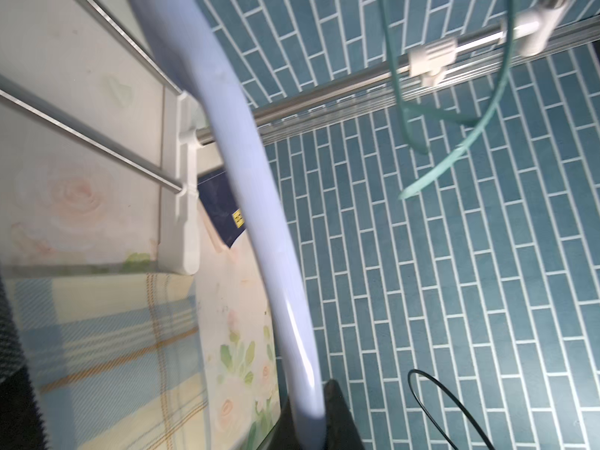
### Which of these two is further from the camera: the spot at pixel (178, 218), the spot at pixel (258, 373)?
The spot at pixel (258, 373) lies farther out.

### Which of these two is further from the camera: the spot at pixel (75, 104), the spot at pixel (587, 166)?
The spot at pixel (587, 166) lies farther out.

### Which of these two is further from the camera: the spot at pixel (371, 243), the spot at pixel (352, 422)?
The spot at pixel (371, 243) lies farther out.

